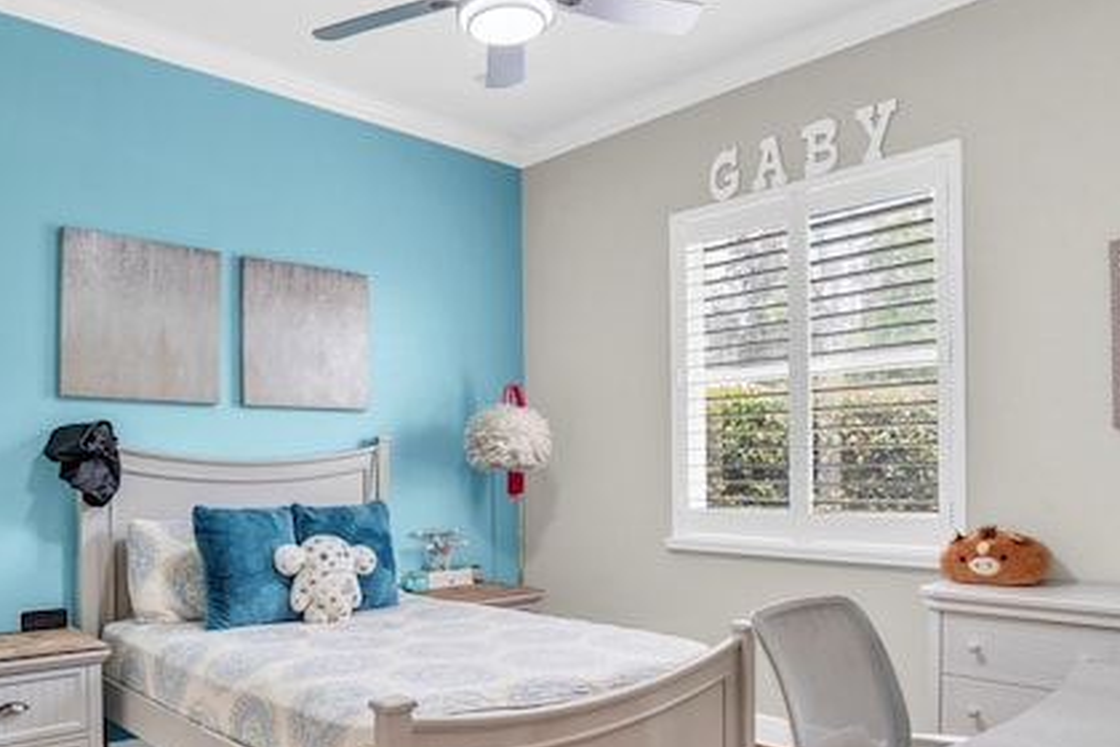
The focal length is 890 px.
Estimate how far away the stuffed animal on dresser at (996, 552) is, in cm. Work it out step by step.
Edge pixels: (940, 553), (1052, 560)
Real span ≈ 37.4 cm
Span in the image = √((1052 - 940)² + (560 - 553)²) = 112 px
Distance = focal length · real span / span in the image = 890 · 37.4 / 112 = 297.2 cm
